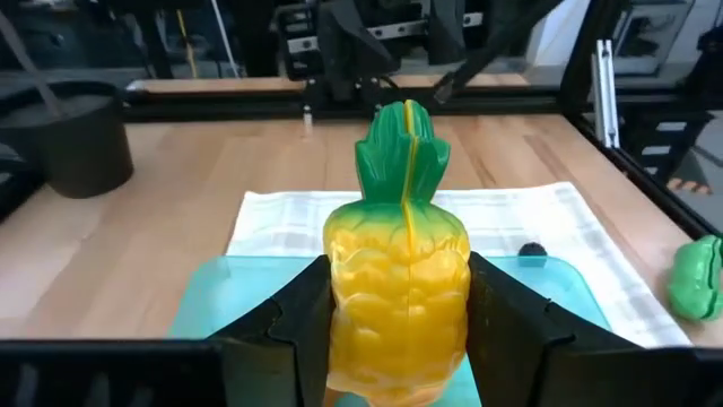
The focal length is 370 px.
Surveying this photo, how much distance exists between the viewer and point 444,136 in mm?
530

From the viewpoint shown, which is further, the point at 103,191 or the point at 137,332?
the point at 103,191

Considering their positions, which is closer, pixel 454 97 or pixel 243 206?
pixel 243 206

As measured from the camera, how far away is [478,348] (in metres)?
0.084

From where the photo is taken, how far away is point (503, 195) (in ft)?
1.365

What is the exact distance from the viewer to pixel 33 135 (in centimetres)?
35.1

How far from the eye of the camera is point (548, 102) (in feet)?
1.912

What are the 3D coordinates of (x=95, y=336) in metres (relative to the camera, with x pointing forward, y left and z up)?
(0.280, 0.208, -0.100)

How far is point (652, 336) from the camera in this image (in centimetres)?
27.4

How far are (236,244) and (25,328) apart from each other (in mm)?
170

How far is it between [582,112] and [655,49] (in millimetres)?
3333

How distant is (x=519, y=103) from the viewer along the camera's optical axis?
580 mm

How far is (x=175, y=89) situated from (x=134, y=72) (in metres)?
2.971

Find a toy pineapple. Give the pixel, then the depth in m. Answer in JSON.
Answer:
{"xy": [398, 271], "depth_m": 0.084}

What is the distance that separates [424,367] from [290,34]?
0.930ft

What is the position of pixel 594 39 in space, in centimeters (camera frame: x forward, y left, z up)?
(51.0, -32.4, 23.7)

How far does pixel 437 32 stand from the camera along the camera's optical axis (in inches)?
11.64

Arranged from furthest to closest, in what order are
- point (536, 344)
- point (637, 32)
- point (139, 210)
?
point (637, 32), point (139, 210), point (536, 344)
